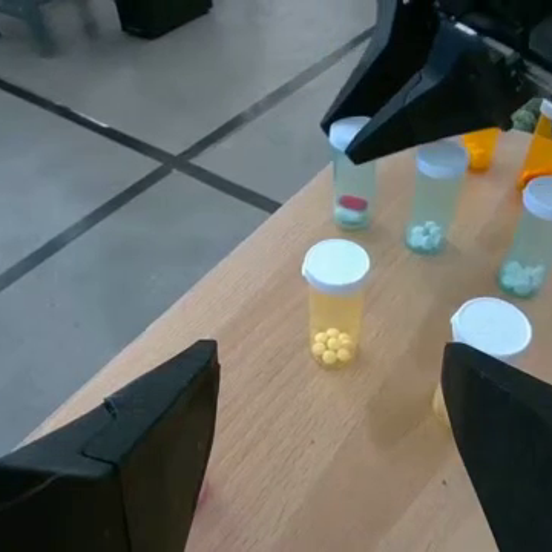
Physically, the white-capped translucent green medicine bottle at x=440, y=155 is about 2.5 inches in length.
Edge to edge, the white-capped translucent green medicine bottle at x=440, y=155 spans 0.9 inches.
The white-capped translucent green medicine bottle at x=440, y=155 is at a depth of 10.0 inches.
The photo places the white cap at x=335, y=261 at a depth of 8.0 inches.
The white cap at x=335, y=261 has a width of 1.0 inches.
